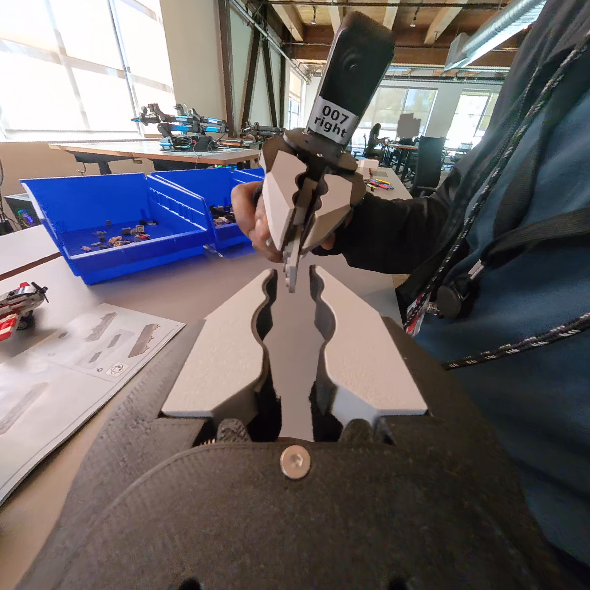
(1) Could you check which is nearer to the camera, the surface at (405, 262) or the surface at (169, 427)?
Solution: The surface at (169, 427) is closest.
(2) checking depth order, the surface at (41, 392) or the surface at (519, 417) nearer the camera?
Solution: I'd say the surface at (519, 417).
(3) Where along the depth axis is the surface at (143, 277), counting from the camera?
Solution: Looks like 399 millimetres.
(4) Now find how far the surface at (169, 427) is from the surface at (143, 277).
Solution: Somewhere around 406 millimetres.
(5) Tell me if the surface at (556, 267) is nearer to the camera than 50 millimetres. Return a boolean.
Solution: false
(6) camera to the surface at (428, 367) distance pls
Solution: 75 millimetres, roughly.
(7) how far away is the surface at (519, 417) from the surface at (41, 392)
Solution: That's roughly 370 millimetres.
